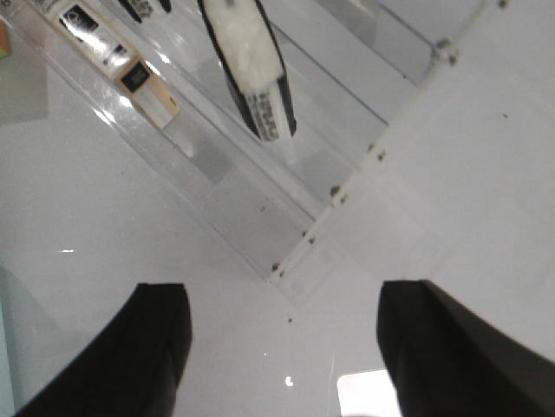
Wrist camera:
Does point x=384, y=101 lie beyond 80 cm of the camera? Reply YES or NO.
NO
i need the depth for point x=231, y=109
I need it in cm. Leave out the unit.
33.9
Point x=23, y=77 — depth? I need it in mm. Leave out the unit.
354
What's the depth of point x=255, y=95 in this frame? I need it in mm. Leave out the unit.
184
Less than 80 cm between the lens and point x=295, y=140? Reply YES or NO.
YES
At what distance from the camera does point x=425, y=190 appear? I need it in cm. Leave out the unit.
32.0
